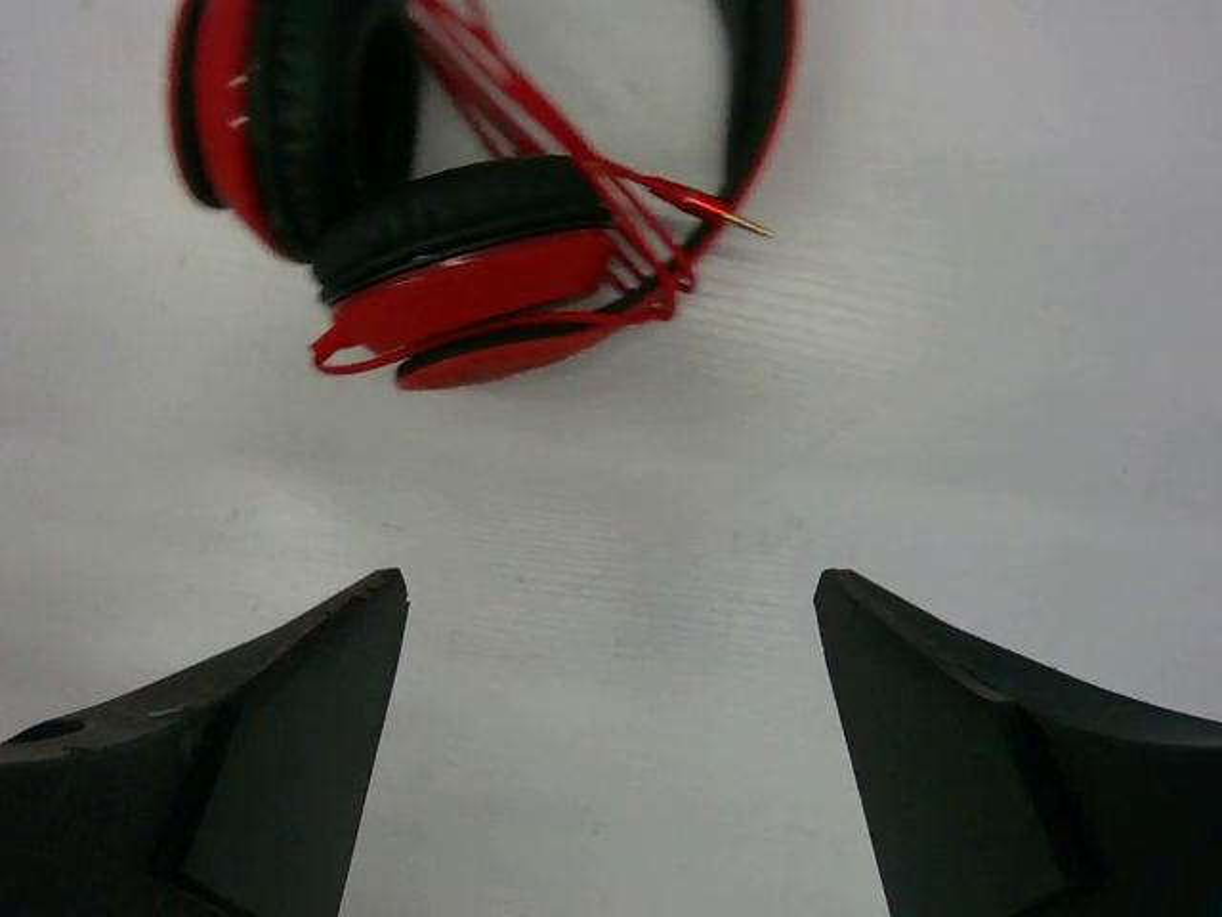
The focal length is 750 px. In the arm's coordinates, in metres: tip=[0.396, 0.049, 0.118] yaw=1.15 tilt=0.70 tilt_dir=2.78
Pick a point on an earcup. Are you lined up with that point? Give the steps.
Earcup: pixel (333, 94)
Going straight down, the gripper lands at: (632, 476)
Gap right in the picture: about -0.069 m
Gap up in the picture: about 0.108 m
Picture right, in the arm's axes = (cos(yaw), sin(yaw)) = (cos(1.15), sin(1.15)) = (0.408, 0.913)
Picture up, in the arm's axes = (-sin(yaw), cos(yaw)) = (-0.913, 0.408)
Move = gap right * picture right + gap up * picture up = -0.069 * (0.408, 0.913) + 0.108 * (-0.913, 0.408) = (-0.127, -0.019) m
New position = tip + move = (0.396, 0.049) + (-0.127, -0.019) = (0.269, 0.030) m
Distance to move = sqrt((-0.127)^2 + (-0.019)^2) = 0.128 m
Lined up (within 0.02 m)? 0.128 >= 0.02, so no
